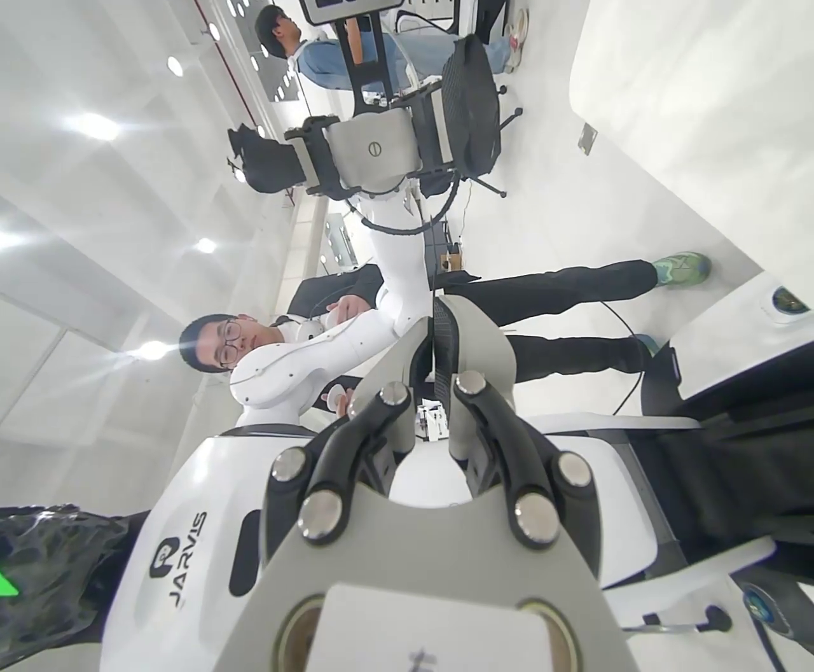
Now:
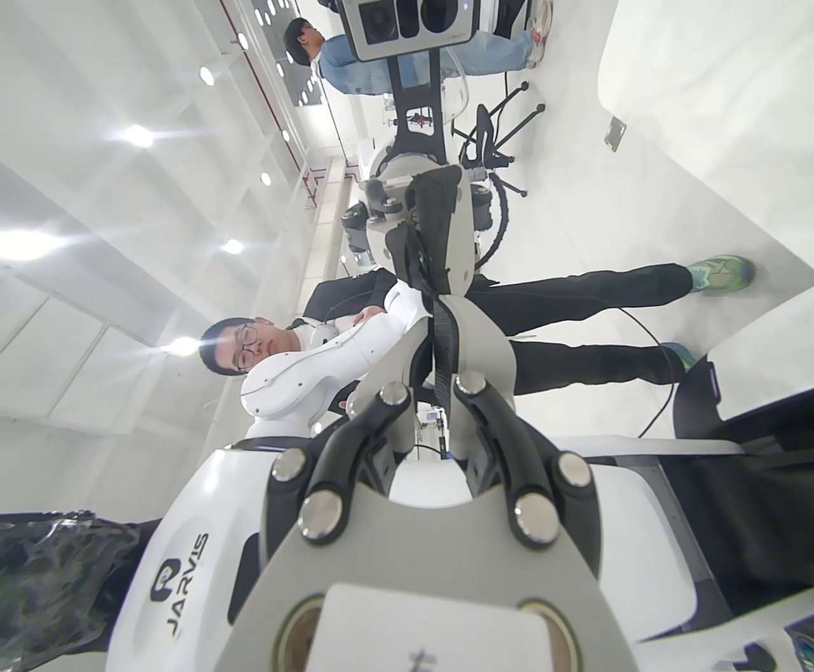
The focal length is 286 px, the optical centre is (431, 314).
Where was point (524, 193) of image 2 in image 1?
[503, 194]
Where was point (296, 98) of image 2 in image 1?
[272, 93]
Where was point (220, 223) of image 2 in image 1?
[191, 221]
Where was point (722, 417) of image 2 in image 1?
[683, 397]
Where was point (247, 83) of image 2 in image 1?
[219, 75]
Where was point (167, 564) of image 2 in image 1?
[165, 543]
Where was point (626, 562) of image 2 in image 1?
hidden
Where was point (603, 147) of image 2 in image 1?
[577, 151]
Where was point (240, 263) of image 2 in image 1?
[213, 263]
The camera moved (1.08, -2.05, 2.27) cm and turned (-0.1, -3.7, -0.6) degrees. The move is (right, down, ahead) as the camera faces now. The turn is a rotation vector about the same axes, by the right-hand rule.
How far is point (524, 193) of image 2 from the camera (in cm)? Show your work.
In image 1: (503, 194)
Lens distortion: small
With the camera's turn undone = (503, 194) rotated by (0.1, 3.7, 0.6) degrees = (524, 192)
Shift in y = 192 - 193 = -1 px, too small to triangulate
Depth by eye ≈ 250.4 cm
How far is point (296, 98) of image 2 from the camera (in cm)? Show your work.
In image 1: (272, 93)
Lens distortion: small
With the camera's turn undone = (272, 93) rotated by (0.1, 3.7, 0.6) degrees = (297, 98)
Shift in x = 297 - 296 = 1 px, too small to triangulate
Depth by eye ≈ 563.5 cm
